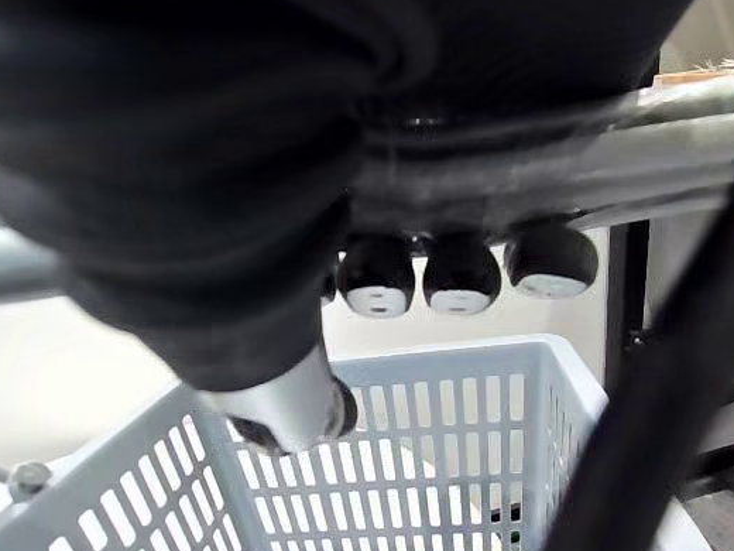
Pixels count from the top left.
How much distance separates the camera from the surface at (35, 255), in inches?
3.4 inches

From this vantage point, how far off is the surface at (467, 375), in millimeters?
276 millimeters

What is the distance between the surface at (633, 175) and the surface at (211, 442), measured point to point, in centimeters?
29.9 centimeters

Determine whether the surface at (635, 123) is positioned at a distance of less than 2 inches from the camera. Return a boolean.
false

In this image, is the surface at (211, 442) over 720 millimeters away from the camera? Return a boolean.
false

